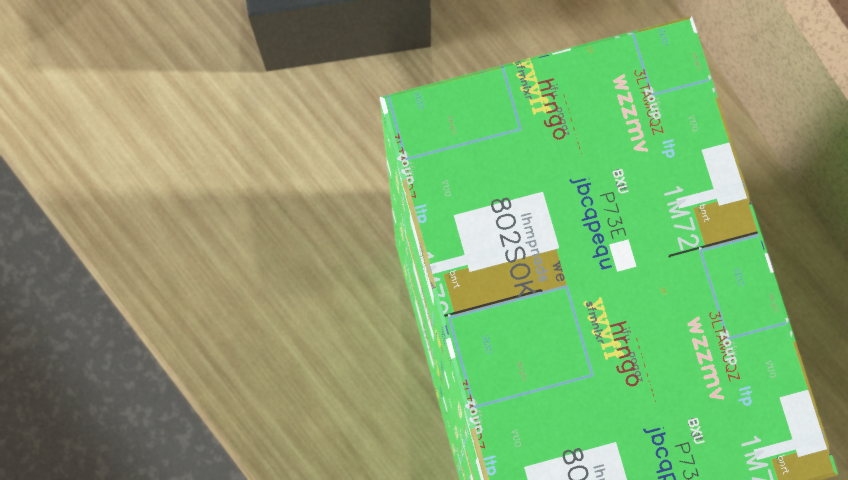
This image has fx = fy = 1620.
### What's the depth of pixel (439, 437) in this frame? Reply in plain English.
Relative to the camera, pixel (439, 437) sits at a depth of 48.3 centimetres.

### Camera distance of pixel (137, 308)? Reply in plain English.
The depth of pixel (137, 308) is 49.1 centimetres.

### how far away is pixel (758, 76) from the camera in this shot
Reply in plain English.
The camera's distance to pixel (758, 76) comes out to 47.8 centimetres.

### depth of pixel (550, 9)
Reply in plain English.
From the viewpoint of this photo, pixel (550, 9) is 51.0 centimetres away.

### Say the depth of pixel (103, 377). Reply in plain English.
The camera sees pixel (103, 377) at a depth of 141.6 centimetres.

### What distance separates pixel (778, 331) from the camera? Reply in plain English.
Looking through the camera, pixel (778, 331) is about 33.0 centimetres away.

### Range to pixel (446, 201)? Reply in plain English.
The photo places pixel (446, 201) at a depth of 33.6 centimetres.

